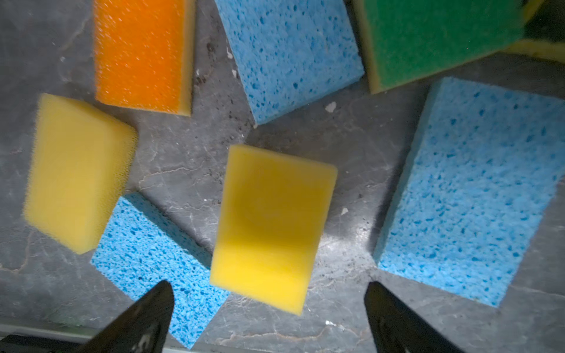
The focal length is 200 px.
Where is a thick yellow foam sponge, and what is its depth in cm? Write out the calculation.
Position in the image: (269, 226)
Opposite edges: (219, 218), (320, 241)
Span in pixels = sqrt((320 - 219)^2 + (241 - 218)^2) = 104 px
Actual span ≈ 6.7 cm
Depth = focal length * actual span / span in pixels = 200 * 6.7 / 104 = 12.9 cm
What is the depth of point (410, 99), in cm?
13.2
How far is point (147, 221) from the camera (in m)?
0.165
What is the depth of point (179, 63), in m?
0.140
